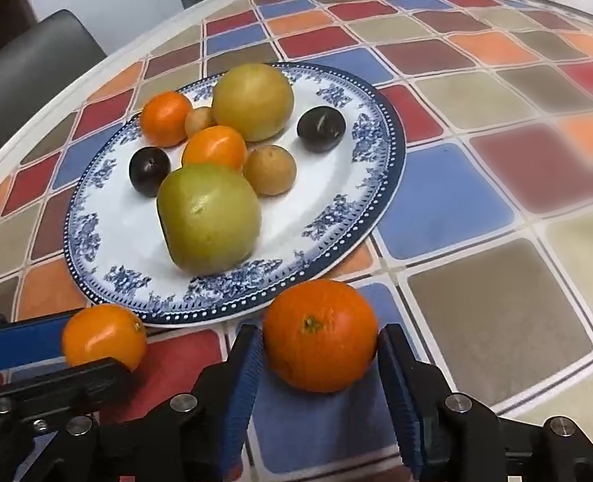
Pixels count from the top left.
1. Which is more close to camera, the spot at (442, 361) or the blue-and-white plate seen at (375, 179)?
the spot at (442, 361)
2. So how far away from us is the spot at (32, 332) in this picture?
115 mm
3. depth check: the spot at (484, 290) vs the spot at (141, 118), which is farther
the spot at (141, 118)
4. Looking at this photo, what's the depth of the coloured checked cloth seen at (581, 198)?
155 mm
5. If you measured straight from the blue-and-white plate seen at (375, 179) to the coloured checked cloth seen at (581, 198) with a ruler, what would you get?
121 mm
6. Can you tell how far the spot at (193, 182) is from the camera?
142 mm
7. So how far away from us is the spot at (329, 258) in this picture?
148 mm
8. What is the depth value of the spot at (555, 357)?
114 mm
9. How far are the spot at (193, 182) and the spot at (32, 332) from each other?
93 mm
